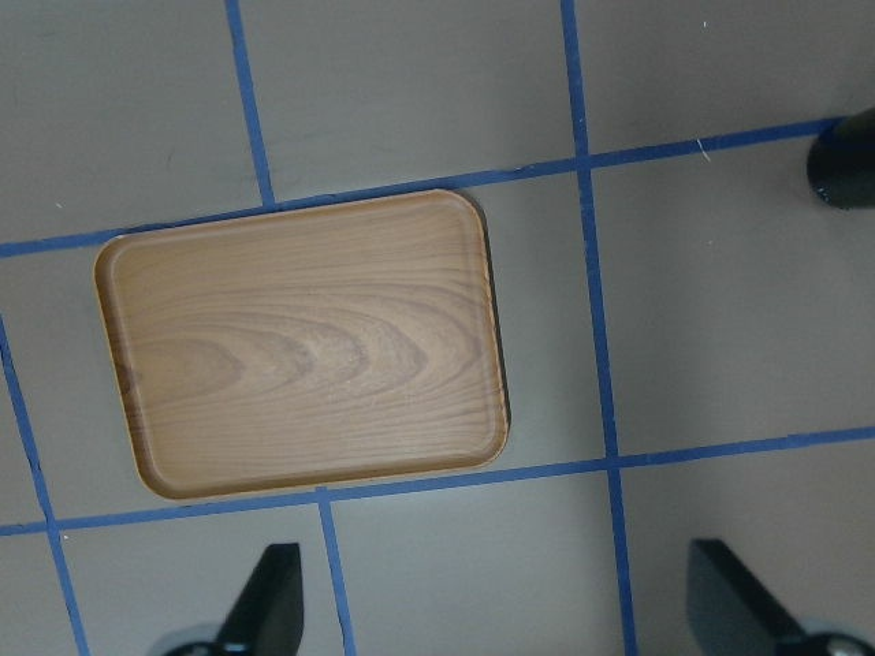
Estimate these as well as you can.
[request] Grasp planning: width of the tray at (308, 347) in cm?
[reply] 22.1
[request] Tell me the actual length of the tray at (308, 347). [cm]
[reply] 31.2
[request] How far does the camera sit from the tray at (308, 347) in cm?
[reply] 51.0
